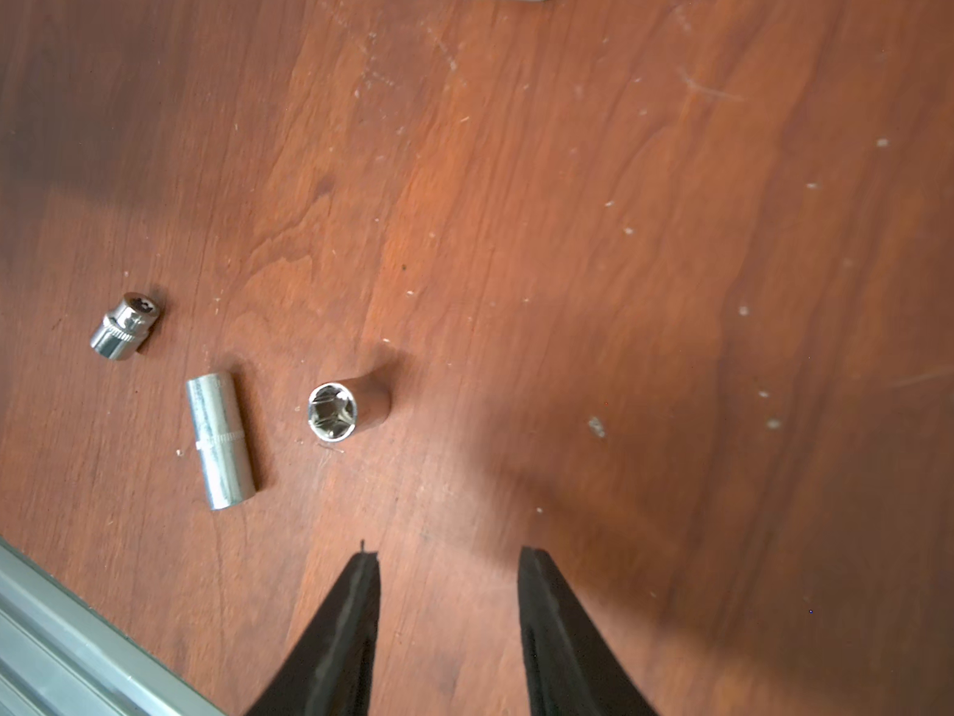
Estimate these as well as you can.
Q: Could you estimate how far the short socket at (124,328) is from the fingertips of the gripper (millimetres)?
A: Around 170 mm, I'd say.
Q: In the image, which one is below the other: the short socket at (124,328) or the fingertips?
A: The fingertips appear below the short socket at (124,328) in the image.
